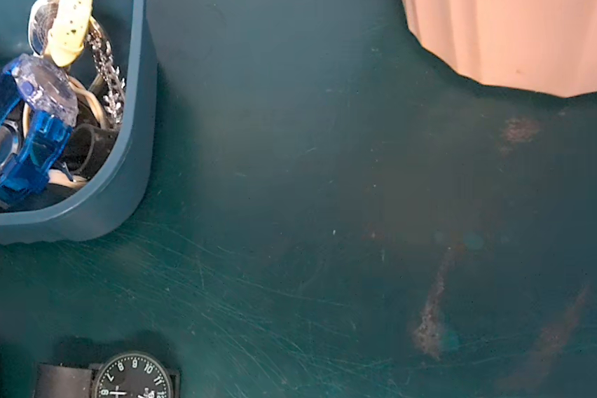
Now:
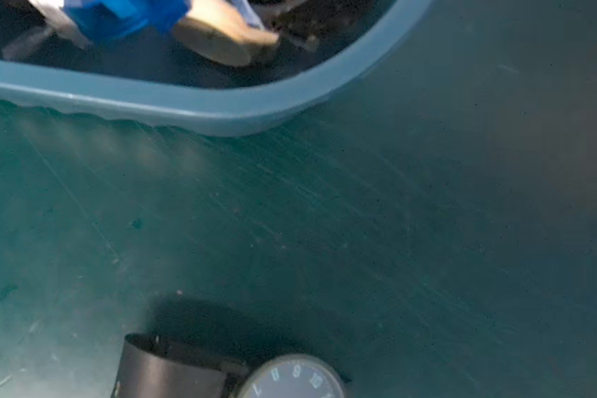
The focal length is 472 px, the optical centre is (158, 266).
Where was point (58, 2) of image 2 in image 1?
out of view
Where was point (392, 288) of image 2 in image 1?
[197, 309]
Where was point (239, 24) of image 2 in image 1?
[68, 179]
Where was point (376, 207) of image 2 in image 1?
[182, 264]
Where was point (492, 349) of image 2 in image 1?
[260, 334]
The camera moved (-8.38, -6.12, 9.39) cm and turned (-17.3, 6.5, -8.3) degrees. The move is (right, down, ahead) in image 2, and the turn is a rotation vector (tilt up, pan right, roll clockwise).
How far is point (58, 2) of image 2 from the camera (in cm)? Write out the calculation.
In image 1: out of view, so can't triangulate
Depth by eye ~ 12.8 cm
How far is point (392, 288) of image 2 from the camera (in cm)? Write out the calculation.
In image 1: (197, 309)
Lens distortion: small
With the camera's turn undone = (197, 309) rotated by (17.3, -6.5, 8.3) degrees = (147, 167)
Parallax in x = 147 - 392 = -245 px
Pixels from centre = 147 - 158 = -11 px
Depth = (focal length * move right - pixels from centre * move ahead) / parallax = (472 * (-8.38) - (-11) * 9.39) / (-245) = (-3955.36 - (-103.29)) / (-245) = -3852.07 / (-245) = 15.7 cm
